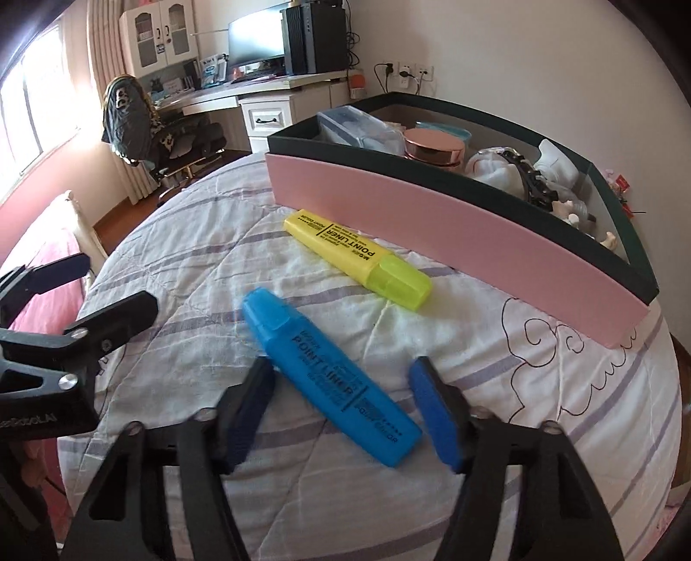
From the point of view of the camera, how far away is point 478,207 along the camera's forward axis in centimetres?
11.6

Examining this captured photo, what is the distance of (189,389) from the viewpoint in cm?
10.8

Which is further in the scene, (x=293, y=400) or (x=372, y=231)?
(x=372, y=231)

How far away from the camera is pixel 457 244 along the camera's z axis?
0.14m

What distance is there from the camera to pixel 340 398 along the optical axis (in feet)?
0.32

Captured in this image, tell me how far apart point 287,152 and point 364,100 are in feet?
0.48

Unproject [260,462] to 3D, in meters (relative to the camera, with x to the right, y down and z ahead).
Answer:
(-0.032, 0.068, 0.089)

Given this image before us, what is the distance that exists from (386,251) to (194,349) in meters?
0.12

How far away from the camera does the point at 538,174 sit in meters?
0.14

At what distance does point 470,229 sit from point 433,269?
3.5 cm

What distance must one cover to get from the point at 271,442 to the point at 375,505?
0.05 metres

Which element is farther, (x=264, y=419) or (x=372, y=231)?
(x=372, y=231)

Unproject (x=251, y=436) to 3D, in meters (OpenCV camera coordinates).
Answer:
(-0.031, 0.050, 0.081)

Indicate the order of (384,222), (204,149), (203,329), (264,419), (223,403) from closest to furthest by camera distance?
(223,403), (264,419), (203,329), (384,222), (204,149)

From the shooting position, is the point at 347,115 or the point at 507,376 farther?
the point at 347,115

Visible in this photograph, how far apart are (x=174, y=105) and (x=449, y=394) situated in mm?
1852

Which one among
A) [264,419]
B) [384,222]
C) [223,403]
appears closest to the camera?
[223,403]

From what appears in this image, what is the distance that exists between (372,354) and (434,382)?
0.04 m

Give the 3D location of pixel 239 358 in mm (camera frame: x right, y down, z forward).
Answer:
(-48, 30, 119)

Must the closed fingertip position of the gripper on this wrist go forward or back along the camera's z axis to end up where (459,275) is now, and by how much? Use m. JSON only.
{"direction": "forward", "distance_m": 0.020}

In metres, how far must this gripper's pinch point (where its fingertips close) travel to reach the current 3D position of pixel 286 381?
0.03

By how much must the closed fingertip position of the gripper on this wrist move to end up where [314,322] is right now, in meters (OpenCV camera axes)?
(-0.014, -0.023, 0.002)

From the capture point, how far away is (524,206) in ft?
0.33

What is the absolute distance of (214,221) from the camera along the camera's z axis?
187mm

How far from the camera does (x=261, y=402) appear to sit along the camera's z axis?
3.66 inches

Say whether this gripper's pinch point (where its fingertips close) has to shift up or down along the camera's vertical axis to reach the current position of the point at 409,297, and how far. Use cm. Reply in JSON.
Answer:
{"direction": "up", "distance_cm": 3.5}

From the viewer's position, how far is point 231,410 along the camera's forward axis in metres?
0.07
